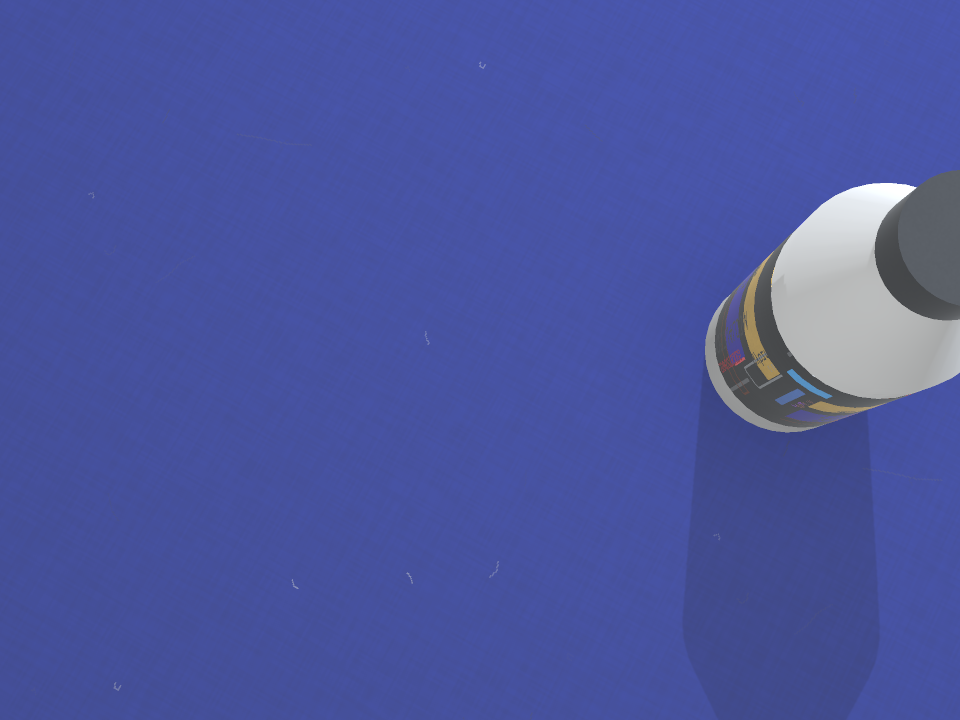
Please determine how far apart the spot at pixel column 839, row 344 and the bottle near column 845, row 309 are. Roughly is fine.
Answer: 1 cm
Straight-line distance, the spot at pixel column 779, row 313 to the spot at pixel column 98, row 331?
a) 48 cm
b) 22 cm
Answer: b
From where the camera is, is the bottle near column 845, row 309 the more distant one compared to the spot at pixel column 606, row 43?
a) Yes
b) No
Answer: b
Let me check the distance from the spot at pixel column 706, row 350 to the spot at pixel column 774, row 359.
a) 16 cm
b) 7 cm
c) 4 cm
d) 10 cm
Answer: b
